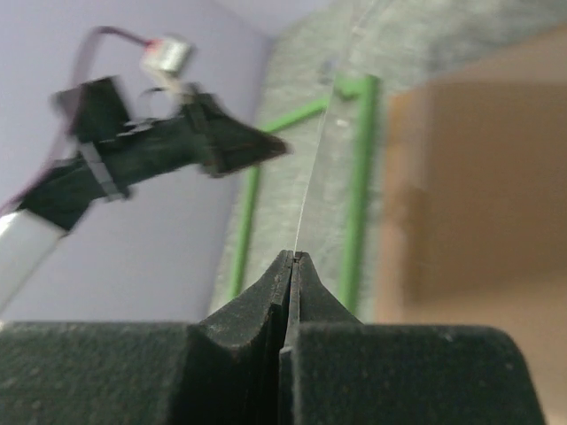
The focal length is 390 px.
Which one is deeper in the image, point (260, 142) or point (262, 60)? Answer in JSON. Answer: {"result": "point (262, 60)"}
I want to know how far point (42, 21) is from point (260, 142). Measure in meters. Answer in JSON. Answer: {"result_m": 0.559}
Looking at this photo, what's the depth of point (455, 222) (meters)? Answer in JSON. Answer: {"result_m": 0.412}
How far does the camera sit from point (58, 132) (meters)? Answer in JSON. Answer: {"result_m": 0.724}
How far back from the lens is point (203, 213) (meters)? Answer in JSON. Answer: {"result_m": 0.879}
Can you measure point (58, 132) to point (203, 213) (meters)? Answer in JSON. Answer: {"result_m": 0.316}
How far into the scene is point (3, 46), counting from the camera (meters)? Answer in JSON. Answer: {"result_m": 0.676}
